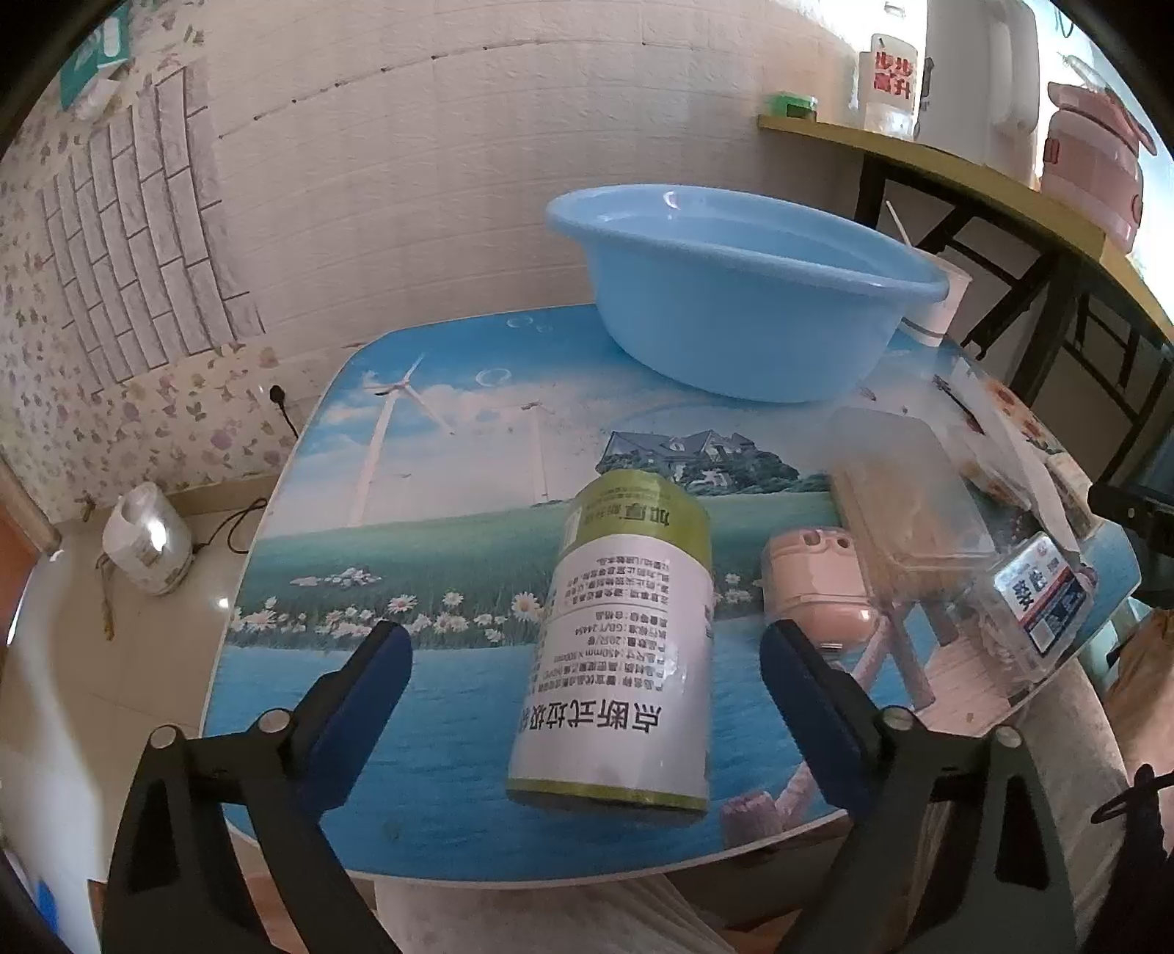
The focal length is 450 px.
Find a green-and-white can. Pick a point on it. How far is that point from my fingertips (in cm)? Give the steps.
Where the fingertips would meet: at (585, 615), depth: about 13.1 cm
Green-and-white can: at (613, 726), depth: about 8.2 cm
Ahead = object depth - fingertip depth = 8.2 - 13.1 = -4.9 cm
Right of the fingertips: about 0.6 cm
Down from the fingertips: about 1.1 cm
Total distance = sqrt(ahead^2 + right^2 + down^2) = sqrt((-4.9)^2 + 0.6^2 + 1.1^2) = 5.1 cm
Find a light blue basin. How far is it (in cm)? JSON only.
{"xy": [731, 293], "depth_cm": 16.9}
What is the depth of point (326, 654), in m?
0.141
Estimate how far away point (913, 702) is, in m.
0.117
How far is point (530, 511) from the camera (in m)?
0.188
